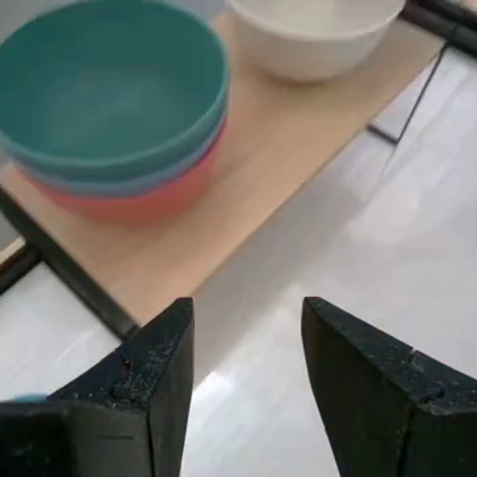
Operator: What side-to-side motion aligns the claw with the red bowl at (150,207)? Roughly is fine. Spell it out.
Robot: Left by two inches
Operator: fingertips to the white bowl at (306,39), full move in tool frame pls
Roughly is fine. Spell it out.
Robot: Right by two inches / up by three inches / forward by ten inches
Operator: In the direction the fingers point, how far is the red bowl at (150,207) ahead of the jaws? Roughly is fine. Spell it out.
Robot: Six inches
